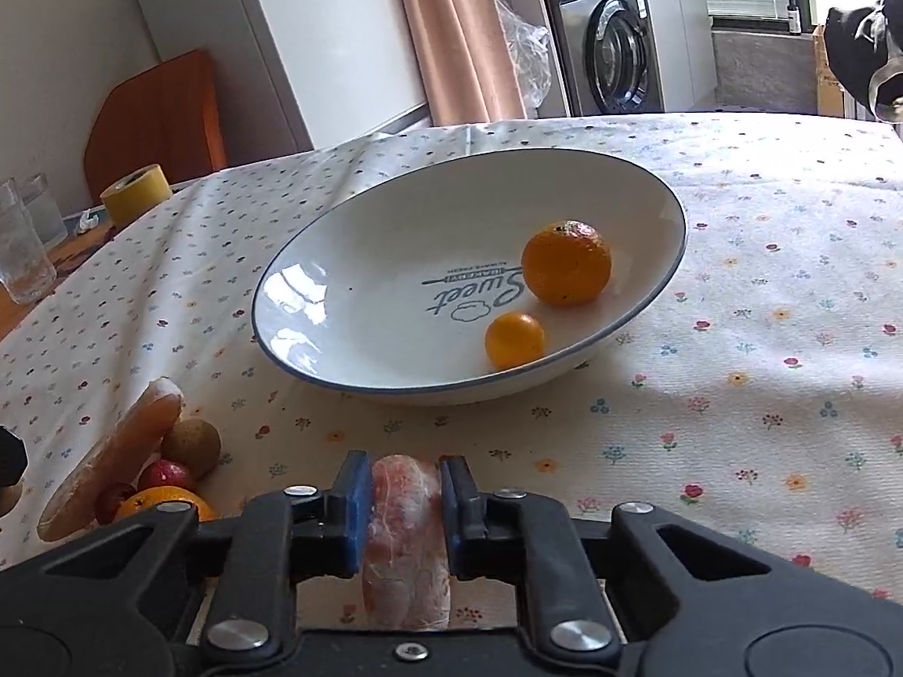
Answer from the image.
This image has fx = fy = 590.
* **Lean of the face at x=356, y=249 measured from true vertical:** 49°
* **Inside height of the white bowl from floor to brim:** 1.3 inches
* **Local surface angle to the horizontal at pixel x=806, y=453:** 0°
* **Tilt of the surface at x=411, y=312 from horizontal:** 2°
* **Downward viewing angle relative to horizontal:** 36°
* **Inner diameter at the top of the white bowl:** 7.7 inches
